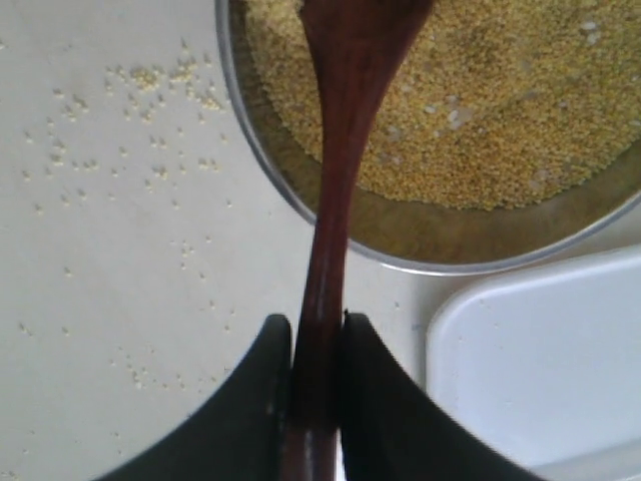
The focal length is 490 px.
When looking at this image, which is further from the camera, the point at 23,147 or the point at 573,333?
the point at 573,333

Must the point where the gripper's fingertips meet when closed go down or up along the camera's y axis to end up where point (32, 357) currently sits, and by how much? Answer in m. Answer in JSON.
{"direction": "down", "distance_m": 0.027}

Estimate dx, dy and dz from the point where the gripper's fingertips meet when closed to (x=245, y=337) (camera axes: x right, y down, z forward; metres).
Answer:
(-0.033, 0.023, 0.109)

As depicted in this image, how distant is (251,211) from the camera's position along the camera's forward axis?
0.20 metres

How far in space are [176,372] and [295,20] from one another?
0.17 m

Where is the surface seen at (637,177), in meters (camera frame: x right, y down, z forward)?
(0.095, -0.012, 0.148)

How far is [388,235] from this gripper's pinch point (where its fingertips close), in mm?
44

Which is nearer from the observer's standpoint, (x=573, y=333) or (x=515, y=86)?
(x=515, y=86)

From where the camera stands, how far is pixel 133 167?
182mm

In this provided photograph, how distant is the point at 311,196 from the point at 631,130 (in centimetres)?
10.0

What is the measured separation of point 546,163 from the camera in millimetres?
158

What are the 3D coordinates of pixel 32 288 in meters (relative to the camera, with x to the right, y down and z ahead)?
(-0.113, 0.027, 0.197)

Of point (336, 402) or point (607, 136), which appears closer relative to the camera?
point (336, 402)

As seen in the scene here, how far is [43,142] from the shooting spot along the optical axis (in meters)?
0.17

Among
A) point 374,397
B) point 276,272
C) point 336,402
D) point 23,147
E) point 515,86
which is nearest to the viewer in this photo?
point 374,397

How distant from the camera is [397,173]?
16.2 centimetres

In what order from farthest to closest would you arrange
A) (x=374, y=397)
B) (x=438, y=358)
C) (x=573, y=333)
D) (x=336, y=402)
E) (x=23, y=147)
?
(x=573, y=333) > (x=438, y=358) > (x=23, y=147) > (x=336, y=402) > (x=374, y=397)

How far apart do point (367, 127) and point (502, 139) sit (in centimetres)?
6.8

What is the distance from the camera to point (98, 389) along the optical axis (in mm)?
227

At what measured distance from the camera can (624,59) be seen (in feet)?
0.47

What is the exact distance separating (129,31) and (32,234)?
8.5 cm

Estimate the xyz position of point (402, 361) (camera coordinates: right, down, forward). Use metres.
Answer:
(0.044, 0.073, 0.257)

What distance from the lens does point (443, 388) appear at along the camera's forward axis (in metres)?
0.26

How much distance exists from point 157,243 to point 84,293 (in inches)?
1.47

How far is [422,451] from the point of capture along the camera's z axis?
0.07 m

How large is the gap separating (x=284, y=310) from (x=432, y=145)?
10.7 centimetres

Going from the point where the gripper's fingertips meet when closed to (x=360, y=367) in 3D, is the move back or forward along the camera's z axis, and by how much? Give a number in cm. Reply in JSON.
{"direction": "back", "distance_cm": 2.8}
